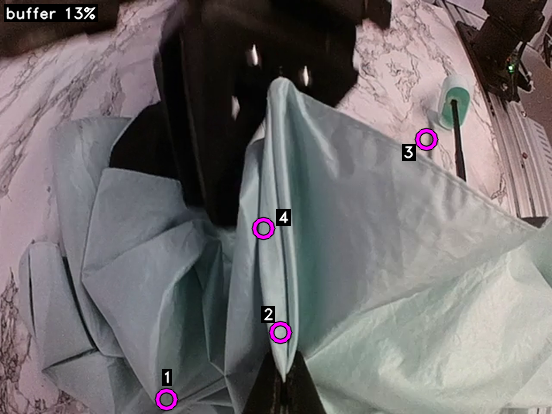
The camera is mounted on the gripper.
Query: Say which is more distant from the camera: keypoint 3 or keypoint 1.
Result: keypoint 3
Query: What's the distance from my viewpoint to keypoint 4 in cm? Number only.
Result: 8.5
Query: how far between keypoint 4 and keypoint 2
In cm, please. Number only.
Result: 3.1
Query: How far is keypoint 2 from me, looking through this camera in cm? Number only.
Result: 8.1
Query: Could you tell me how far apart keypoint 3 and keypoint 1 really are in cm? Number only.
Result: 28.2
